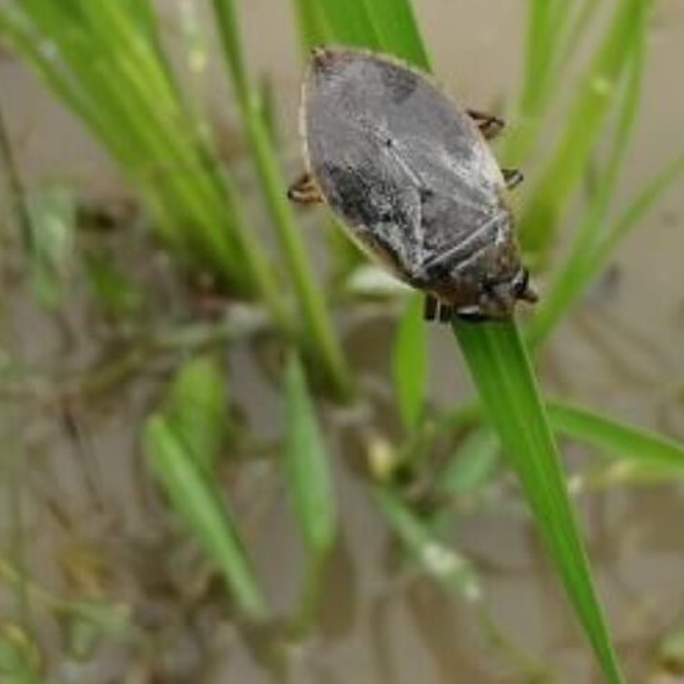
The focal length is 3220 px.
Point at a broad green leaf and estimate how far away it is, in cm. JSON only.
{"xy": [537, 468], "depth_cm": 21.4}
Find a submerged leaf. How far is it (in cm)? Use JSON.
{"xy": [203, 511], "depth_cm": 28.1}
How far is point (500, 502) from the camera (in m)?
0.289
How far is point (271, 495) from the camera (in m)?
0.293
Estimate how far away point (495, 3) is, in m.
0.310
